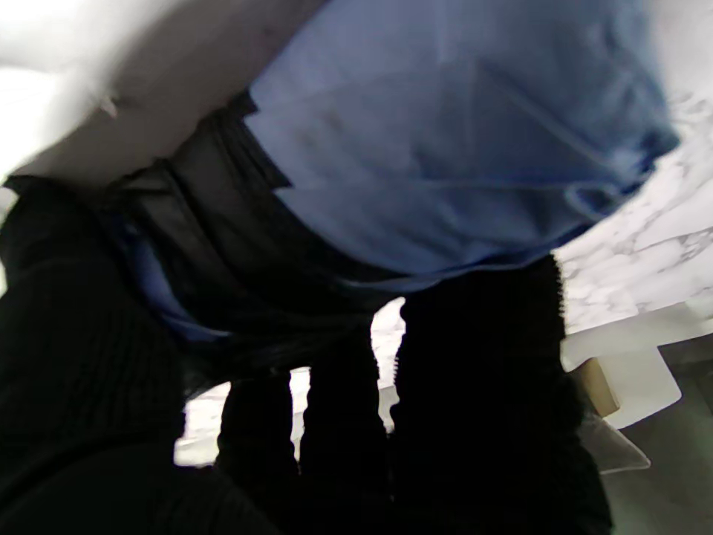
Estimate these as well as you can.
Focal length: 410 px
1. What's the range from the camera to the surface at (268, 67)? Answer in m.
0.072 metres
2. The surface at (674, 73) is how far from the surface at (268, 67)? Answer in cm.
10.2 centimetres
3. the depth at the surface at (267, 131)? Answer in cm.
7.0 centimetres
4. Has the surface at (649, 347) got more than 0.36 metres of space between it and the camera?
Yes
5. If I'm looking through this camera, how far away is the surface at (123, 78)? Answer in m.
0.071 metres
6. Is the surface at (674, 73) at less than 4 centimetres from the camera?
No
